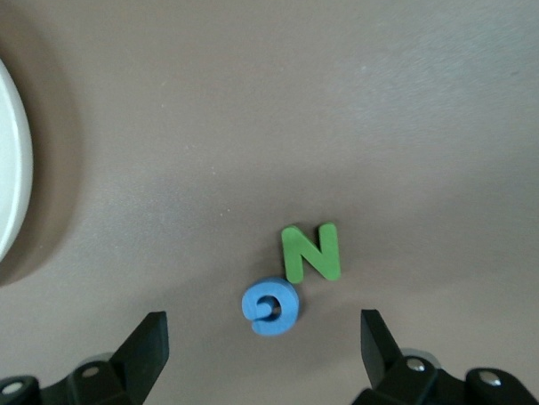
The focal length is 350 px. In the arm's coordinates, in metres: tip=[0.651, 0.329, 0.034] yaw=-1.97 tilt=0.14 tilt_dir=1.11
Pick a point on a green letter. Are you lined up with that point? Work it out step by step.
Green letter: pixel (297, 245)
Where the gripper would land: (273, 294)
Offset right in the picture ≈ 0.014 m
Offset up in the picture ≈ 0.029 m
Picture right, in the arm's axes = (cos(yaw), sin(yaw)) = (cos(-1.97), sin(-1.97)) = (-0.389, -0.921)
Picture up, in the arm's axes = (-sin(yaw), cos(yaw)) = (0.921, -0.389)
Move = offset right × picture right + offset up × picture up = 0.014 × (-0.389, -0.921) + 0.029 × (0.921, -0.389) = (0.021, -0.024) m
Target = tip + move = (0.651, 0.329) + (0.021, -0.024) = (0.672, 0.305) m
Distance to move = √(0.021² + (-0.024)²) = 0.032 m
Lined up (within 0.02 m)? 0.032 ≥ 0.02, so no
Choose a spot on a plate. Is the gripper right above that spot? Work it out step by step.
Plate: pixel (16, 162)
Where the gripper would land: (273, 294)
Offset right in the picture ≈ -0.140 m
Offset up in the picture ≈ 0.075 m
Picture right, in the arm's axes = (cos(yaw), sin(yaw)) = (cos(-1.97), sin(-1.97)) = (-0.389, -0.921)
Picture up, in the arm's axes = (-sin(yaw), cos(yaw)) = (0.921, -0.389)
Move = offset right × picture right + offset up × picture up = -0.140 × (-0.389, -0.921) + 0.075 × (0.921, -0.389) = (0.124, 0.100) m
Target = tip + move = (0.651, 0.329) + (0.124, 0.100) = (0.775, 0.429) m
Distance to move = √(0.124² + 0.100²) = 0.159 m
Lined up (within 0.02 m)? 0.159 ≥ 0.02, so no
